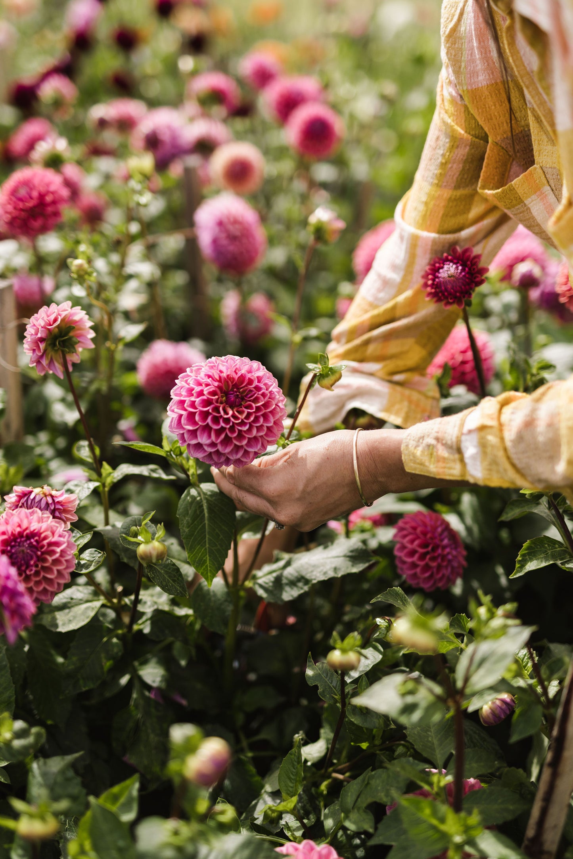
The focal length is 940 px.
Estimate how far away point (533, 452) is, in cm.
62.2
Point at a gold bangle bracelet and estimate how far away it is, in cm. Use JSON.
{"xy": [357, 467], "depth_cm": 70.8}
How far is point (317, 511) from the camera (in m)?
0.726
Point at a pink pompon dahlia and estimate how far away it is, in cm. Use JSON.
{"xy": [227, 410], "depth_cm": 68.8}
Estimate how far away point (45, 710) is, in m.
0.786
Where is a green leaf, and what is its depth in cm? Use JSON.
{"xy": [310, 569], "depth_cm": 82.3}
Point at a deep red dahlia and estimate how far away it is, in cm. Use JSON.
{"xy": [453, 276], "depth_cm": 77.9}
